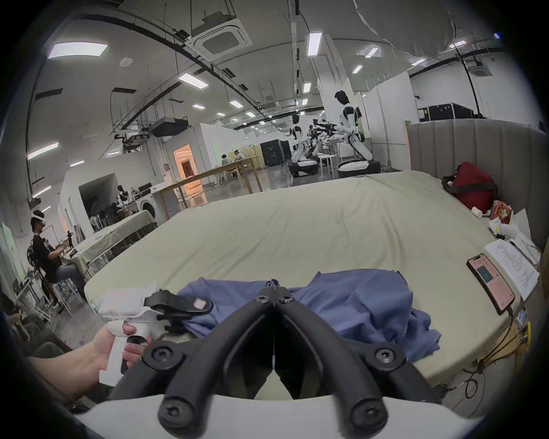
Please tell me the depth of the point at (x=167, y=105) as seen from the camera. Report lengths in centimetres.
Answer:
557 cm
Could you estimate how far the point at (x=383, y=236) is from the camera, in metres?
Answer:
0.38 m
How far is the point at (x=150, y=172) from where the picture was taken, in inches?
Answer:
238 in
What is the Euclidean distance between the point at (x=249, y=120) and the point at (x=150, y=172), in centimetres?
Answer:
559 cm
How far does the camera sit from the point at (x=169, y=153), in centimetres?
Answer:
658 cm
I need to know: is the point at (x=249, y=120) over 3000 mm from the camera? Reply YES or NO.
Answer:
YES
